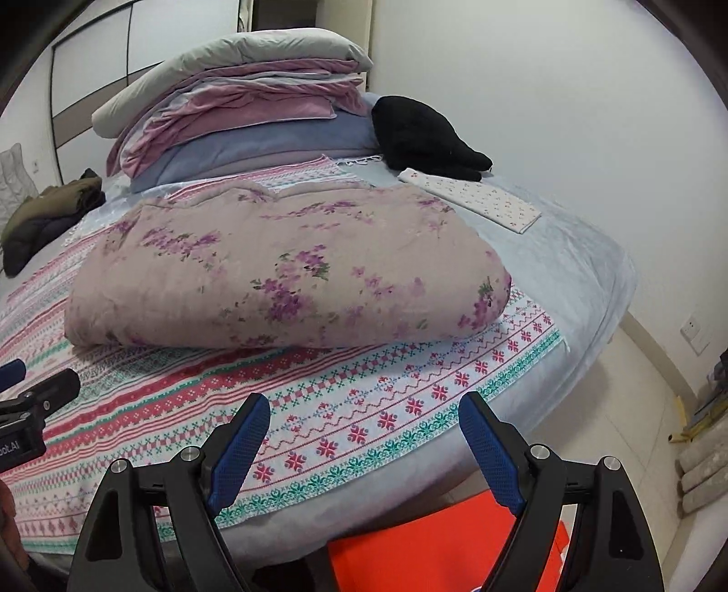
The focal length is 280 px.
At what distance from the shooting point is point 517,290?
1.190 feet

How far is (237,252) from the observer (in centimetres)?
24.2

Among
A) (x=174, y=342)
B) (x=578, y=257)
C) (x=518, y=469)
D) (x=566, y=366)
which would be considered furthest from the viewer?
(x=578, y=257)

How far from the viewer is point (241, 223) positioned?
11.43 inches

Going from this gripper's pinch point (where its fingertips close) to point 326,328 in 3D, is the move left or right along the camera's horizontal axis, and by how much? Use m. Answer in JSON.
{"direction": "left", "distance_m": 0.032}

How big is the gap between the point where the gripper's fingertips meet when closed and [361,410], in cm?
13.1

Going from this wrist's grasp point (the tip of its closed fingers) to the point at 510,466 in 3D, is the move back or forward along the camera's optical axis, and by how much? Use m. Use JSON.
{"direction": "back", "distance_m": 0.062}

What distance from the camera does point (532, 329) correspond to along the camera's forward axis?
0.323 m

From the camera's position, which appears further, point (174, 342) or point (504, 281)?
point (504, 281)

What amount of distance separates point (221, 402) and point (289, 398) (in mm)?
69

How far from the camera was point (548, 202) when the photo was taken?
605 mm

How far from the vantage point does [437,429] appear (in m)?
0.248

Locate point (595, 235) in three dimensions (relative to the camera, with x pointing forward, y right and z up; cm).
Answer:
(49.6, 57.8, 20.7)

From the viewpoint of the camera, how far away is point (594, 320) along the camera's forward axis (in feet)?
1.199

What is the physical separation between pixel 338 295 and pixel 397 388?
0.355 ft

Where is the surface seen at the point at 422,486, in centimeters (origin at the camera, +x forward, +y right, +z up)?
(24.7, 6.0, -17.2)

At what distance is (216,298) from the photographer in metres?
0.215

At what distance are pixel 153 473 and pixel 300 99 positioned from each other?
32.96 inches

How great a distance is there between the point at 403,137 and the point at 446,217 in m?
0.439

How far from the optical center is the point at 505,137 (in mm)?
928

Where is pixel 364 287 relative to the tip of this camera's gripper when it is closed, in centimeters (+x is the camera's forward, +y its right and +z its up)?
(10.8, -0.1, 6.3)

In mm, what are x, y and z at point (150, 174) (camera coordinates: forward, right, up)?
(538, -596, 403)

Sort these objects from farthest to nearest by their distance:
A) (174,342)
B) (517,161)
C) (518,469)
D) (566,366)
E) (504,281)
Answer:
(517,161) > (566,366) > (504,281) > (174,342) > (518,469)

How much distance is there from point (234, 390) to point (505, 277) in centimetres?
30.2

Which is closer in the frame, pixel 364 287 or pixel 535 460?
pixel 535 460

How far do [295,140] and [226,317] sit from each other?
2.164 feet
